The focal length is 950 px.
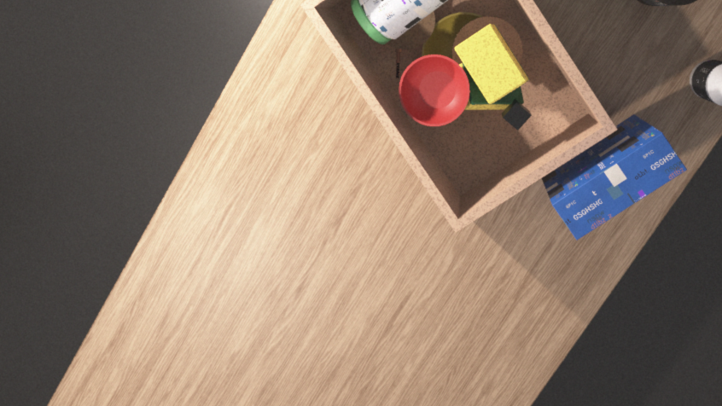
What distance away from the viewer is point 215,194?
5.026 feet

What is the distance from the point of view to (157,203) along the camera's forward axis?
240.5 cm

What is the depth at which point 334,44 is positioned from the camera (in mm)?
1292

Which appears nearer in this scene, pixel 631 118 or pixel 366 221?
pixel 631 118

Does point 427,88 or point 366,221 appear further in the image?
point 366,221

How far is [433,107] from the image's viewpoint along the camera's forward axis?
135.2cm

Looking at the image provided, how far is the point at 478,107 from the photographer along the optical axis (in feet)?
4.420

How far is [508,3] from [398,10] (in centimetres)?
21.0

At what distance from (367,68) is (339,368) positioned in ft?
1.654

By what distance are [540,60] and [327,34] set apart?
346 millimetres

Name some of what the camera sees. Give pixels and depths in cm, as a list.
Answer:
- jar [398,7]: 129.5 cm
- bowl [433,90]: 134.8 cm
- bottle [720,83]: 127.5 cm
- cube [516,114]: 133.8 cm

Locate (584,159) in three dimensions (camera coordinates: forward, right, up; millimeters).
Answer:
(1372, 324, 64)

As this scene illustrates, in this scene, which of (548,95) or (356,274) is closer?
(548,95)

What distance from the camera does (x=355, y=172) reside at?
4.915ft

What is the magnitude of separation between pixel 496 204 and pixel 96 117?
1.383m

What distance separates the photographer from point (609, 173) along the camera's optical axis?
1232 millimetres

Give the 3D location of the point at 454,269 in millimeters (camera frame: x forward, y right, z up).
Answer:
(1511, 149, -105)

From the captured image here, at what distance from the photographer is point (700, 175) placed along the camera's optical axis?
2235mm
